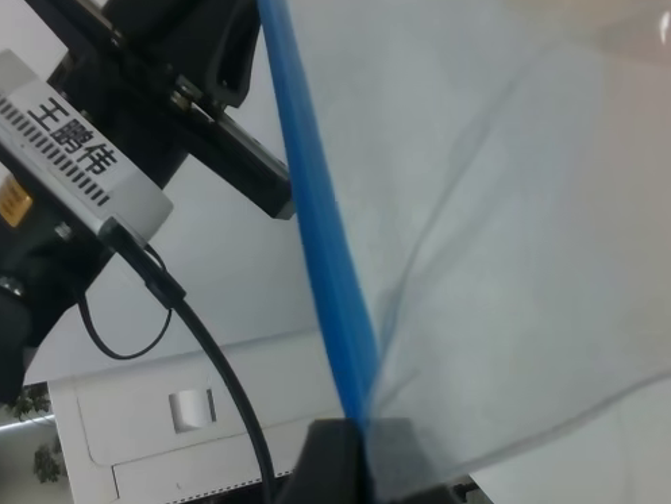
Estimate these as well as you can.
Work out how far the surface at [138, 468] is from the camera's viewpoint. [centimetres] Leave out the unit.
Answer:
126.4
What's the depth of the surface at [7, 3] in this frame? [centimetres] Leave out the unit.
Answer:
68.8
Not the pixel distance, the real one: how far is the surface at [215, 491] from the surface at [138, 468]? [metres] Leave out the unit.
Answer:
0.130
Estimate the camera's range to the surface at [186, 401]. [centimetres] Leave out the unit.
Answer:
124.4
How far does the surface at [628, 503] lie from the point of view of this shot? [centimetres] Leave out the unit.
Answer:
36.0
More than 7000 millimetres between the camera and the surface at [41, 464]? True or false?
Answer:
False.
